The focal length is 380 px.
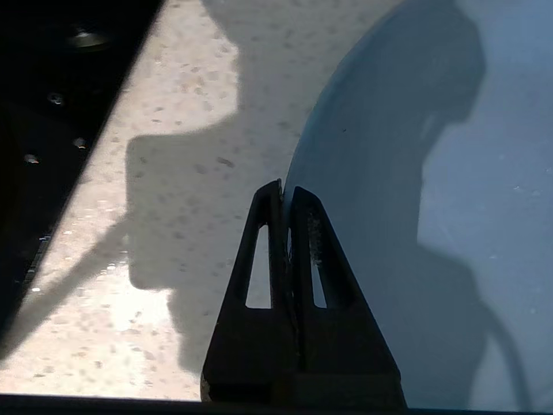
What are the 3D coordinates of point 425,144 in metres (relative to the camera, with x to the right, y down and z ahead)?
(0.060, -0.025, 0.158)

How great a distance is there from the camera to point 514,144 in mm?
164

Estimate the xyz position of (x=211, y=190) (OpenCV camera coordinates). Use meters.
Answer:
(-0.026, -0.007, 0.145)

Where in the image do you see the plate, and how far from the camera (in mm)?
[451,172], 161 mm

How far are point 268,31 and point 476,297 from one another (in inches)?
5.67

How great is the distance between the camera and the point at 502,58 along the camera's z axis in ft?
0.51

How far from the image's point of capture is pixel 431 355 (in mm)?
168

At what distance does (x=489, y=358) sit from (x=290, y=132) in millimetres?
138

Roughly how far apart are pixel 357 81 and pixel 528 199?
0.09m

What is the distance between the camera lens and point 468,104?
15.7cm

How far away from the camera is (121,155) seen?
0.452 feet

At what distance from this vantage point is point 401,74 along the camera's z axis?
0.491 feet

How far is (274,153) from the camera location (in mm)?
149

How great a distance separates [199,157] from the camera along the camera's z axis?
0.14m

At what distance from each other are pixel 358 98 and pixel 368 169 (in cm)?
2.8
